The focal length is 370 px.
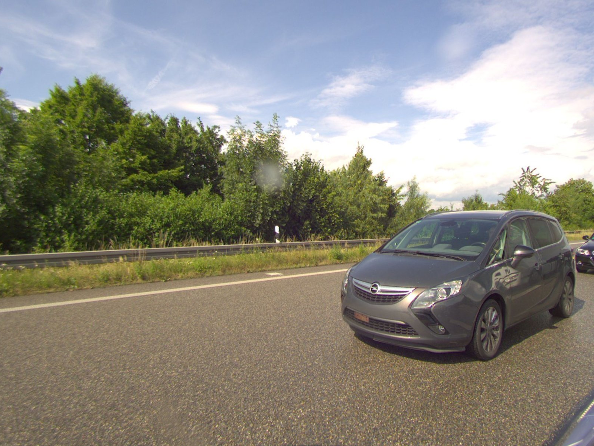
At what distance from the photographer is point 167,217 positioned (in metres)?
12.8

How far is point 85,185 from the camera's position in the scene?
13.1 meters

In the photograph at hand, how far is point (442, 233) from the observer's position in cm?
616

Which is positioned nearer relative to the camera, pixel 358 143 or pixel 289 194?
pixel 289 194

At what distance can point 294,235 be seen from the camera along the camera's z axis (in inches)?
670

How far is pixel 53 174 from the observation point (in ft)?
40.7

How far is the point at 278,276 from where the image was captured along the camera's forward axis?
9.84 m

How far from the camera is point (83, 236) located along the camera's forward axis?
36.9 feet

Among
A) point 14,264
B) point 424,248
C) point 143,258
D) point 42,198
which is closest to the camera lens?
point 424,248

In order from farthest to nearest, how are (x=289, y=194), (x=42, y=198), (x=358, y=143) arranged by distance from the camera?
(x=358, y=143), (x=289, y=194), (x=42, y=198)

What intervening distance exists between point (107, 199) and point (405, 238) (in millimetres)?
10052

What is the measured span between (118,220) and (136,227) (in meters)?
0.54

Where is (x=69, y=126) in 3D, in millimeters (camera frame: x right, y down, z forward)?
(-10141, -4115, 16833)

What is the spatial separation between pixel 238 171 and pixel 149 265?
7577 millimetres

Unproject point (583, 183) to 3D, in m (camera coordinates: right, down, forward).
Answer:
(44.06, -5.90, 54.87)

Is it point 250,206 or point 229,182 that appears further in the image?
point 229,182

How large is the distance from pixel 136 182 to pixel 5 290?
32.9 ft

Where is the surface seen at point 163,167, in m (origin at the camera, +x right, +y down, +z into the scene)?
(-7.08, -2.84, 19.90)

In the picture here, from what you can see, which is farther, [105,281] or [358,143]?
[358,143]

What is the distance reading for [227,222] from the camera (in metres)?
14.2

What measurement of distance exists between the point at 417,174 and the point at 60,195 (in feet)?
70.0

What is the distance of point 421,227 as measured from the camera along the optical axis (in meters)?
5.71

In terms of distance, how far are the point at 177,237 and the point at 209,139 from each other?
35.5 feet
